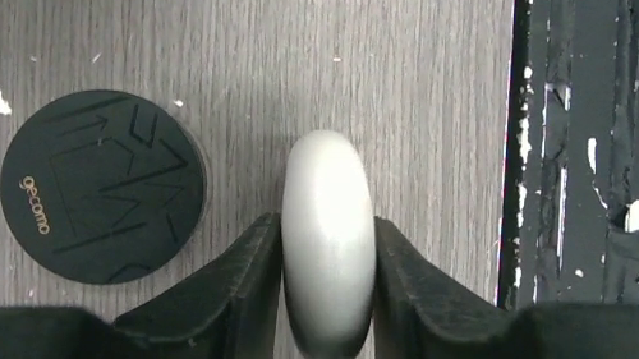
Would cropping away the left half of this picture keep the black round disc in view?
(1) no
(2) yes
1
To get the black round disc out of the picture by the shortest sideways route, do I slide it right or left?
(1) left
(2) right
1
